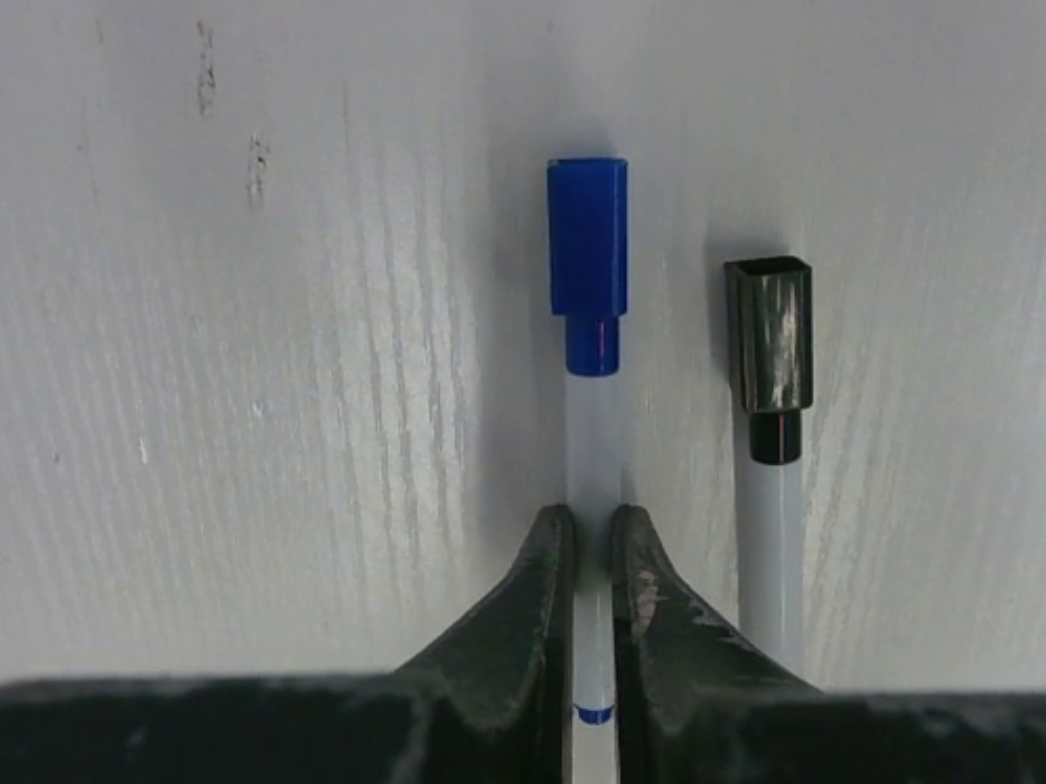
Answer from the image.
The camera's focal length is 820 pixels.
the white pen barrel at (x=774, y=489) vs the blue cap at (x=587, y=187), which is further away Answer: white pen barrel
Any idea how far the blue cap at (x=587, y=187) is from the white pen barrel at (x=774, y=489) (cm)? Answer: 6.2
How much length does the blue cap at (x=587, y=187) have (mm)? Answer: 34
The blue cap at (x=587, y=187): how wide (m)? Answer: 0.012
